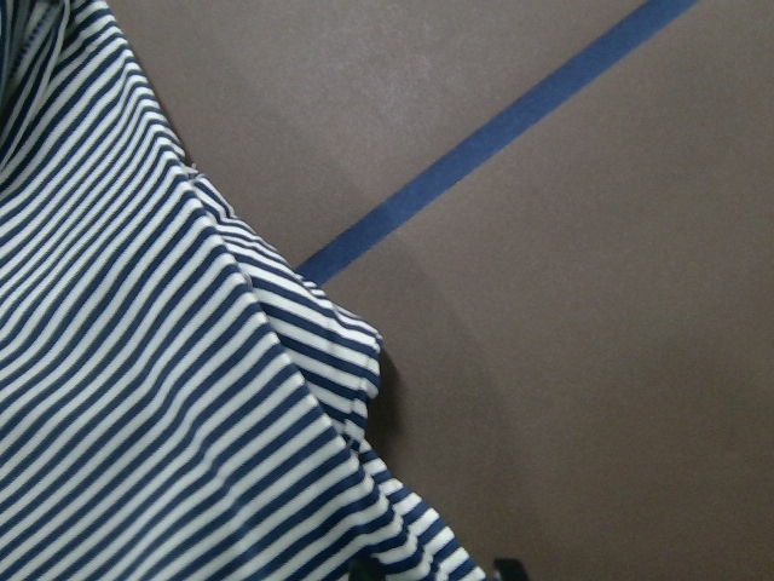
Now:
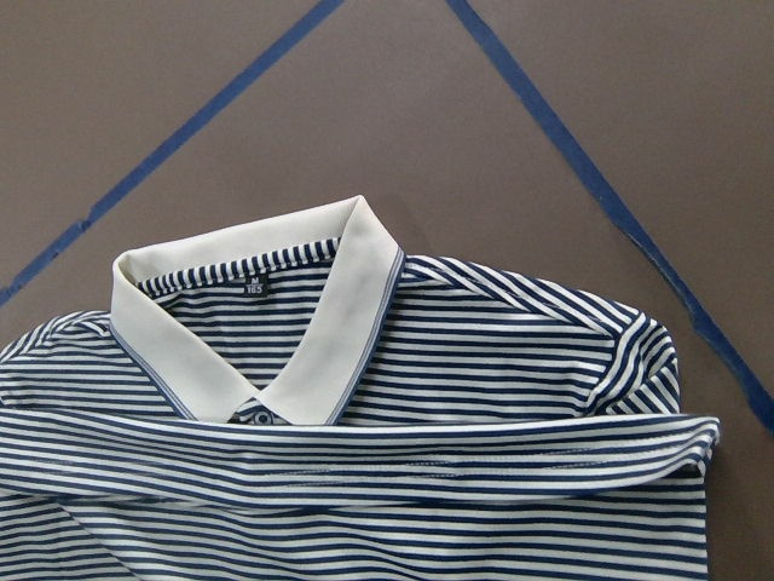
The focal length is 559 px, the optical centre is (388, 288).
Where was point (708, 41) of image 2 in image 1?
out of view
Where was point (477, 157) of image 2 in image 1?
out of view
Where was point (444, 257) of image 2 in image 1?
out of view
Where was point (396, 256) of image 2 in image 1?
out of view
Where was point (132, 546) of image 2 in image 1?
out of view
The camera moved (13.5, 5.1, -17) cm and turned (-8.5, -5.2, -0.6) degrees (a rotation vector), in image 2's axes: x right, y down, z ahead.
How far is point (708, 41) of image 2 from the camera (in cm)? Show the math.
Match in image 1: out of view, so can't triangulate
Depth ≈ 26.8 cm
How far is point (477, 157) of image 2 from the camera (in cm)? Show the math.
Match in image 1: out of view, so can't triangulate
Depth ≈ 29.7 cm
